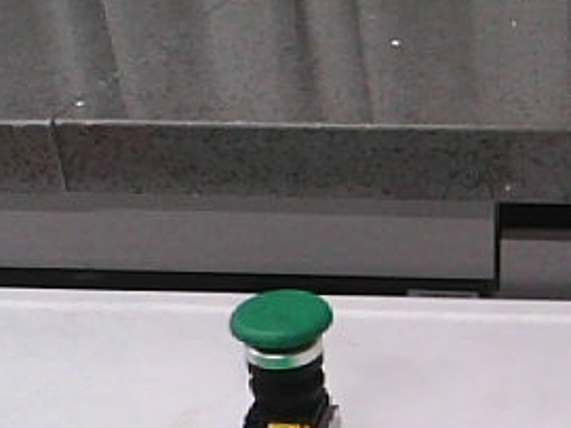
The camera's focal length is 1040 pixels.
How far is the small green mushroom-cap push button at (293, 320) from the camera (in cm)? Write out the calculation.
Real span ≈ 3.7 cm
Edges: (230, 320), (331, 320)
Span in the image = 331 − 230 = 101 px
Depth = focal length × real span ÷ span in the image = 1040 × 3.7 ÷ 101 = 38.1 cm
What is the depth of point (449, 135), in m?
0.504
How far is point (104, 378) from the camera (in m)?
0.497
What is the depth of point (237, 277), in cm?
57.5
